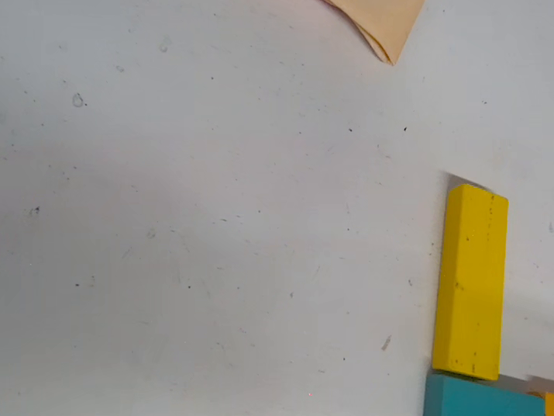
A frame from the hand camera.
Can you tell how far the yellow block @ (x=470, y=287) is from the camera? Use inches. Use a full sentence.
From the lens, the yellow block @ (x=470, y=287) is about 10.1 in away.
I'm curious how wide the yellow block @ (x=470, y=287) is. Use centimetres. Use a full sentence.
The yellow block @ (x=470, y=287) is approximately 3.3 cm in width.
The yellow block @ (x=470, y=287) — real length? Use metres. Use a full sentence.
The span of the yellow block @ (x=470, y=287) along its longest direction is 0.090 m.
